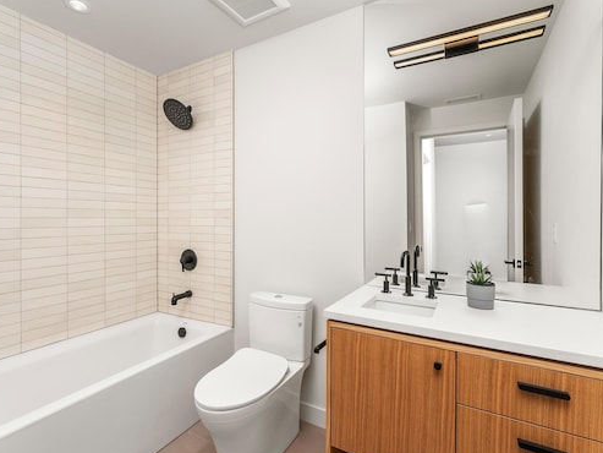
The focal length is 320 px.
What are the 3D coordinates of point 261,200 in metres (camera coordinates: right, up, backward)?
(-0.29, 0.18, -2.19)

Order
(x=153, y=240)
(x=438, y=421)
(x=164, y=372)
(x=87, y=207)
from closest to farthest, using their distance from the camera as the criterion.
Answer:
(x=438, y=421) → (x=164, y=372) → (x=87, y=207) → (x=153, y=240)

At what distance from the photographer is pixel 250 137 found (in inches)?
87.5

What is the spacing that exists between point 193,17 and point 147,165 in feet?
3.94

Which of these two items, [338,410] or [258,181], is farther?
[258,181]

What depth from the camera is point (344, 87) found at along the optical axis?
6.31 ft

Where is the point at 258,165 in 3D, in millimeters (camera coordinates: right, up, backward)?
(-307, 422, -2194)

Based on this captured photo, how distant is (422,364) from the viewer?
124 centimetres

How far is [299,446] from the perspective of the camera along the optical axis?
6.01 ft

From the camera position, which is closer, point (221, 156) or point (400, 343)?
point (400, 343)

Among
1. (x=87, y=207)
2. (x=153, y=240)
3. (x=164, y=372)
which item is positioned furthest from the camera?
(x=153, y=240)

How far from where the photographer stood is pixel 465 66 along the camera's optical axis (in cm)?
170

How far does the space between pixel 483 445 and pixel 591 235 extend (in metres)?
0.93

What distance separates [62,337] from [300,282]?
160cm

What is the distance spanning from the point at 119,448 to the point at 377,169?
1967 mm

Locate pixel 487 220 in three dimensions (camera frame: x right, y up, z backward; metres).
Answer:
(0.92, 0.03, -1.69)

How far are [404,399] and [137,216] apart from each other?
2223 millimetres

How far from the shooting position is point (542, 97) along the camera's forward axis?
157 centimetres

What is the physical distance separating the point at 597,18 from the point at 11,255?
3.04 metres

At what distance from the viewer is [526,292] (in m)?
1.61

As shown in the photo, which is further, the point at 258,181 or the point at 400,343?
the point at 258,181

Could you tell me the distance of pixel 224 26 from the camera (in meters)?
1.97

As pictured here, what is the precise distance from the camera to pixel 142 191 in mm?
2517
